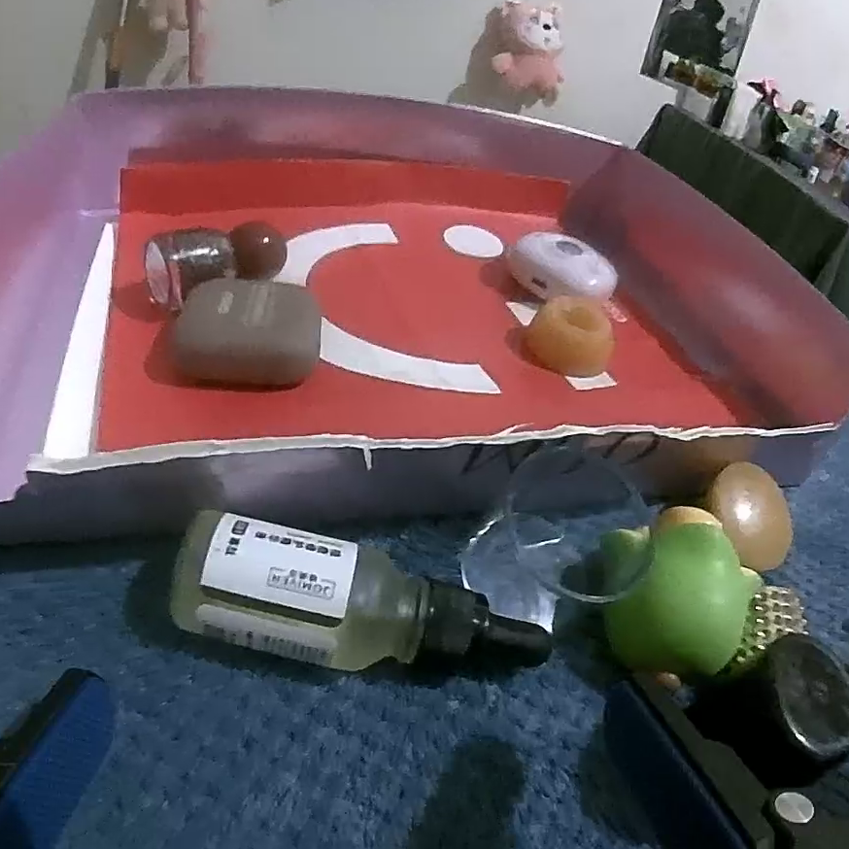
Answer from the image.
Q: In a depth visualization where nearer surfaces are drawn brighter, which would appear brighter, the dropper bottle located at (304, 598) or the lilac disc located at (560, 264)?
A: the dropper bottle
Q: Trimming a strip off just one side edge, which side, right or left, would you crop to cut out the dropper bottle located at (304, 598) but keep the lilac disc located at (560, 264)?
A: left
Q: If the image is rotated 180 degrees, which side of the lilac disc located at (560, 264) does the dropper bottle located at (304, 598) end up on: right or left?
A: right
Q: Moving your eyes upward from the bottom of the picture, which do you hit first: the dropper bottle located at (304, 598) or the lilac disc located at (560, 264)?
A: the dropper bottle
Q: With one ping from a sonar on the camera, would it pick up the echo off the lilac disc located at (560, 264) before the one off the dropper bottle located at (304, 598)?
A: no
